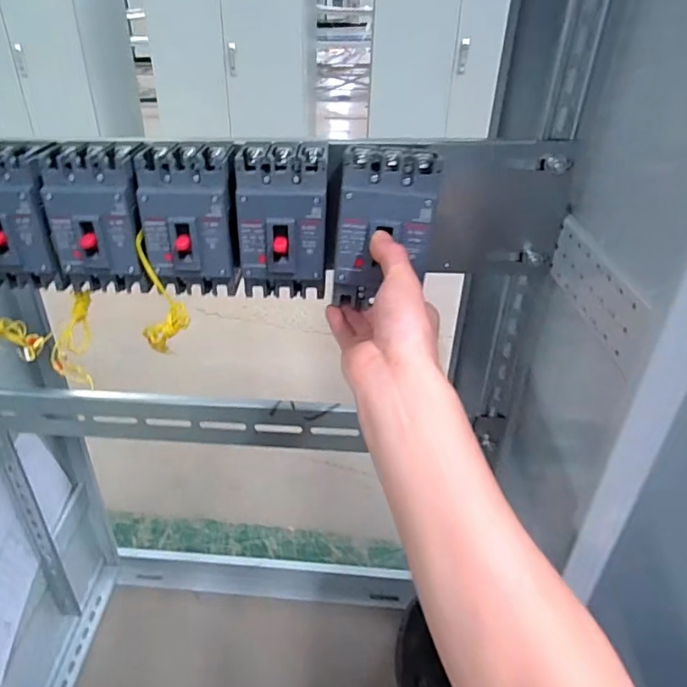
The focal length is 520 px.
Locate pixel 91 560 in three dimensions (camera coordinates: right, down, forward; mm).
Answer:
(-502, 420, 1006)

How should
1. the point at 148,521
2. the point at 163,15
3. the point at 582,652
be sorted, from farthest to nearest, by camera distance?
the point at 163,15 > the point at 148,521 > the point at 582,652

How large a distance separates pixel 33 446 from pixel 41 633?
12.74 inches

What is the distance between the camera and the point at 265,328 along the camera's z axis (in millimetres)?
1889

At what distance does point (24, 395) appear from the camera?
24.77 inches

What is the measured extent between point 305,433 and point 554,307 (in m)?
0.312

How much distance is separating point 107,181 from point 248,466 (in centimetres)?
91.5

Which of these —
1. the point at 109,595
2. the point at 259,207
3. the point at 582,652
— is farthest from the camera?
the point at 109,595

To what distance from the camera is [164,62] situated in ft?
7.430

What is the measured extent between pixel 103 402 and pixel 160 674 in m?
0.571

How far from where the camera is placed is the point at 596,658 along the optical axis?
298 mm

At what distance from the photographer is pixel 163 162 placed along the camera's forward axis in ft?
1.319

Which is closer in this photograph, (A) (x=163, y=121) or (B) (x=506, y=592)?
(B) (x=506, y=592)

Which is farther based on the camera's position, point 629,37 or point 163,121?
point 163,121

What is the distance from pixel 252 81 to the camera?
2.289m

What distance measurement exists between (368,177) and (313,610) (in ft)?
2.961

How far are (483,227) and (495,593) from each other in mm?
448

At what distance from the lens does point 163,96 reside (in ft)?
7.757

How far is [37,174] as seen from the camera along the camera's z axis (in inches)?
15.82

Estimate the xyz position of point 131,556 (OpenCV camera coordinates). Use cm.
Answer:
(-43.5, 42.3, 104.4)

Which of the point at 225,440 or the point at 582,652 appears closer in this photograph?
the point at 582,652

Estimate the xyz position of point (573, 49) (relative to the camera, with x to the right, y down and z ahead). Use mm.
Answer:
(188, -247, 431)

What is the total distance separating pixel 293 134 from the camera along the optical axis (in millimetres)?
2426
